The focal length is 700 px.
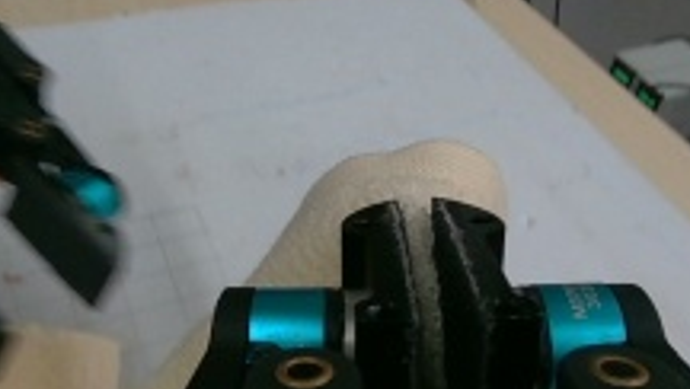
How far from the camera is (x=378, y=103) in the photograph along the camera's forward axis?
456 mm

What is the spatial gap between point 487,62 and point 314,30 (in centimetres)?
12.7

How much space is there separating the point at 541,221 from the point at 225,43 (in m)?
0.25

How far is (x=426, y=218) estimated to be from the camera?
0.11m

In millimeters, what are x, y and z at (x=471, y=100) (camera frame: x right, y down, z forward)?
(84, -62, 468)

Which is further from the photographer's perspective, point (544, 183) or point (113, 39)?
point (113, 39)

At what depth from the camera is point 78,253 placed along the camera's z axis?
0.602 ft

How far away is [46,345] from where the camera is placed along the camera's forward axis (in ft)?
0.87

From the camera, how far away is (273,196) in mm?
383

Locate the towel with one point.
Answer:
(416, 170)

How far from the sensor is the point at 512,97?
0.47 metres

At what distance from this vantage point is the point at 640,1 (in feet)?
6.57

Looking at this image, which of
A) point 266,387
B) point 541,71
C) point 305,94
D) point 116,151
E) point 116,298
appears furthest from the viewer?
point 541,71

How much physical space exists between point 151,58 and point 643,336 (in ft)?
1.43

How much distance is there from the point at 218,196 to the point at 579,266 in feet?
0.65

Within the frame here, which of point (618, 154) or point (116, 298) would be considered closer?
point (116, 298)

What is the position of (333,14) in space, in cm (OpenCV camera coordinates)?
(-0.8, -13.6, 53.4)

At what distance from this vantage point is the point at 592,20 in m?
1.89
